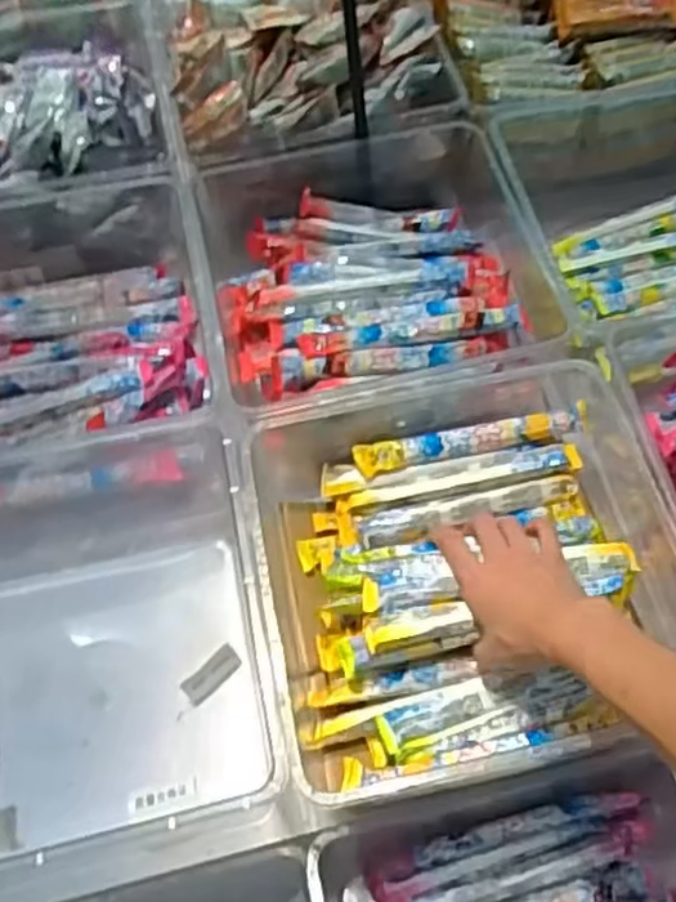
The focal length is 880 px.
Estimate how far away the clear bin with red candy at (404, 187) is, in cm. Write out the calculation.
Edge pixels: (220, 316), (533, 252)
Physical size ≈ 31.9 cm
Apparent size = √((533 - 220)² + (316 - 252)²) = 319 px
Distance = focal length × physical size / apparent size = 880 × 31.9 / 319 = 88.0 cm
